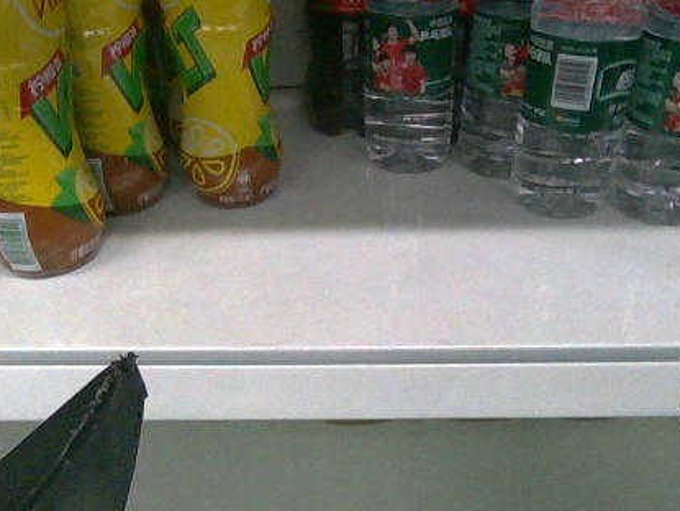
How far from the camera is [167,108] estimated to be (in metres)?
0.429

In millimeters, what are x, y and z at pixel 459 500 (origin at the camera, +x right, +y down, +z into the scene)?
(97, 200, 540)

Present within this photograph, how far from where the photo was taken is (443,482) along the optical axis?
0.554m

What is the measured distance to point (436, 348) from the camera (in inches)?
12.49

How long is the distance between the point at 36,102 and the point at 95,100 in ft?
0.213

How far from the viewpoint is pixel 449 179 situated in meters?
0.473

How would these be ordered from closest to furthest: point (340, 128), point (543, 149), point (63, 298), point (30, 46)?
point (30, 46) < point (63, 298) < point (543, 149) < point (340, 128)

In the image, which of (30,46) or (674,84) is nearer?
(30,46)

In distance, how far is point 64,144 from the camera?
1.125 ft

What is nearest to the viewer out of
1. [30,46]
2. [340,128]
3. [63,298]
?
[30,46]

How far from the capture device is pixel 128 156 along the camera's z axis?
0.409 metres

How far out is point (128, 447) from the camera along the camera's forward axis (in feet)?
0.314

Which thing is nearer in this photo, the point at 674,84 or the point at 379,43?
the point at 674,84

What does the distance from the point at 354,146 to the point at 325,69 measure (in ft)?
0.211

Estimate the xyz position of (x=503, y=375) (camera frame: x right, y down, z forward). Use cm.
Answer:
(7.8, 5.7, 31.4)

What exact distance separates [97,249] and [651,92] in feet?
1.109

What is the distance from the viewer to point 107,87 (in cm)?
38.2

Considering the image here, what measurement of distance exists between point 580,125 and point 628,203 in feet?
0.233

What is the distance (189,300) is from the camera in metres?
0.352

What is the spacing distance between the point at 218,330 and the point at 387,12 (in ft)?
0.767

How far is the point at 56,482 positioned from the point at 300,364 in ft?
0.805

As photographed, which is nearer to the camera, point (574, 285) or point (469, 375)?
point (469, 375)

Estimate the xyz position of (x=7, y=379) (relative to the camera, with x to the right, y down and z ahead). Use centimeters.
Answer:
(-15.8, 5.9, 31.5)
